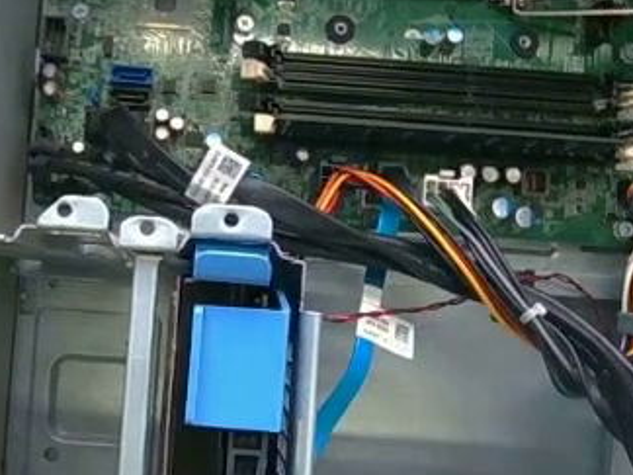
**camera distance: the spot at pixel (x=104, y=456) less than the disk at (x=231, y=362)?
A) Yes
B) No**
B)

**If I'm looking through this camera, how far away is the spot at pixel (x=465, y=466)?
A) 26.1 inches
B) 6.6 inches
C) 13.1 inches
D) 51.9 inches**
C)

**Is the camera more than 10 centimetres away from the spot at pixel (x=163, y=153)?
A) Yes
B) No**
A)

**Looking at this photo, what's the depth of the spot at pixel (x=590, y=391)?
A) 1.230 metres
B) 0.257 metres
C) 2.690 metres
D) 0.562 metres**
B)

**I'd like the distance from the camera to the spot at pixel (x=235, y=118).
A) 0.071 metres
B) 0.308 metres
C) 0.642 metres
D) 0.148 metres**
B)

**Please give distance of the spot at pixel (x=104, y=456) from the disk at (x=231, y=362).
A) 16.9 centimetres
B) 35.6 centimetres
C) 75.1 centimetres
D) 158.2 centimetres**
A)

